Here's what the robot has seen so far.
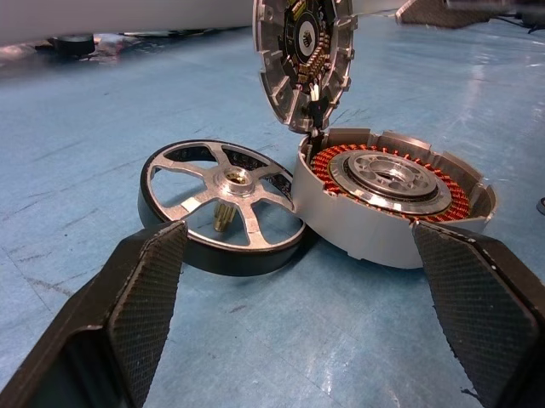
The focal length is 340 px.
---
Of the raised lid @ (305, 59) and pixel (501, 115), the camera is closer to the raised lid @ (305, 59).
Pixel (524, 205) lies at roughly 8 inches from the camera.
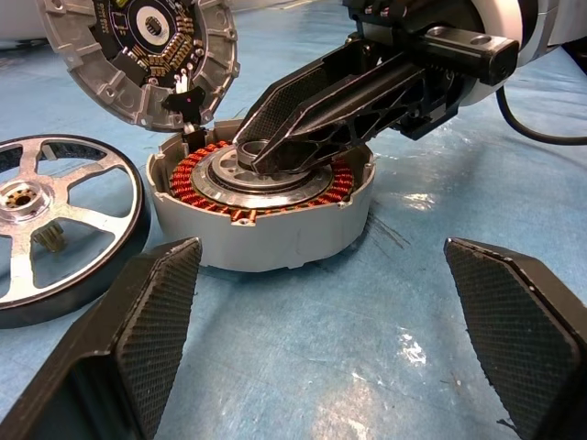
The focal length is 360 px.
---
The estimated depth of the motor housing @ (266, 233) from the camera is 5 inches.
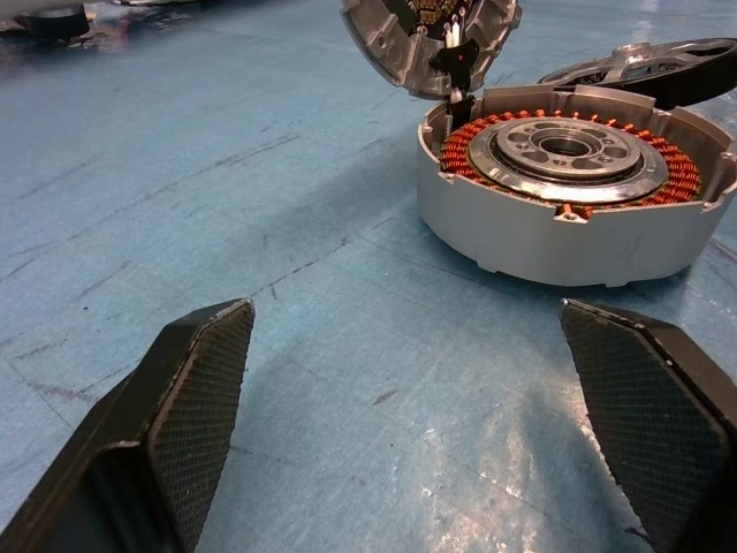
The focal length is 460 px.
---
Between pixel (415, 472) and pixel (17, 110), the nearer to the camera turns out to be pixel (415, 472).
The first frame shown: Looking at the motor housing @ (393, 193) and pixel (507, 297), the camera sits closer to pixel (507, 297).
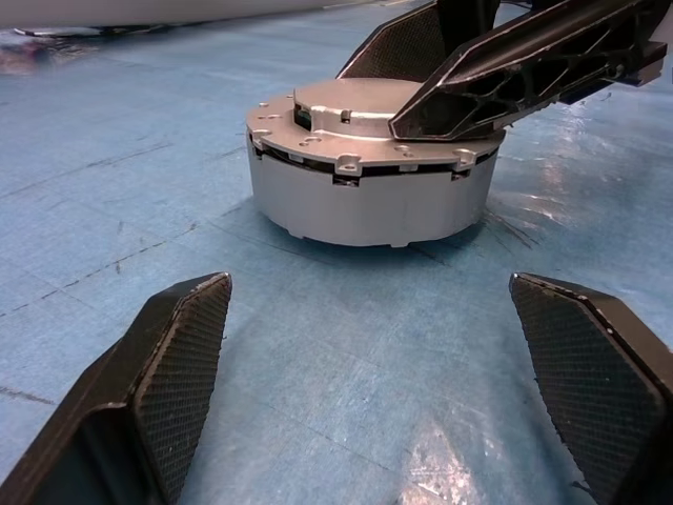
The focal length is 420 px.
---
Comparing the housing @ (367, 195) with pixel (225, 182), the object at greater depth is pixel (225, 182).
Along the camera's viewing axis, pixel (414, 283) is 5 inches out.
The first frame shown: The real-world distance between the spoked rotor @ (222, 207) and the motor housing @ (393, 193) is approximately 3 inches.
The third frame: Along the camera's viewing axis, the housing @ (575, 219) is 4 inches out.
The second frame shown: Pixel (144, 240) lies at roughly 6 inches from the camera.
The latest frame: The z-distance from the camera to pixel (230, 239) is 6 inches.
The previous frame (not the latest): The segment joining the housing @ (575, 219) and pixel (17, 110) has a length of 13 inches.
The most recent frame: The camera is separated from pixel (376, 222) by 5 inches.
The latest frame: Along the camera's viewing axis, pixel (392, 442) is 4 inches out.
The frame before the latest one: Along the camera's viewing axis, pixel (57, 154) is 9 inches out.
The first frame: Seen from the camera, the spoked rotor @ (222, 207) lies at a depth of 6 inches.
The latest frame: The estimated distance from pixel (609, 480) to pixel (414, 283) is 3 inches.
